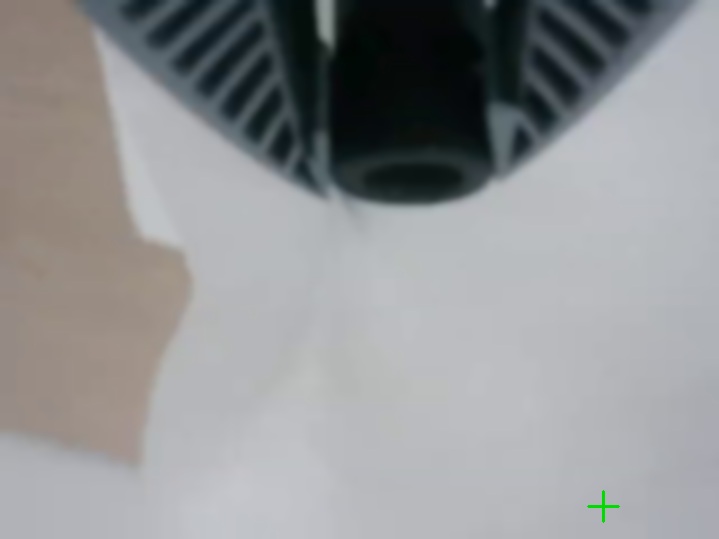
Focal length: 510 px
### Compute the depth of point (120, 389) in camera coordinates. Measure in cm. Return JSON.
{"estimate_cm": 27.0}

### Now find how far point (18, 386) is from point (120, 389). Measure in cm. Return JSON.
{"estimate_cm": 5.5}

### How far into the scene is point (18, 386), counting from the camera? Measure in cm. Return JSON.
{"estimate_cm": 27.1}

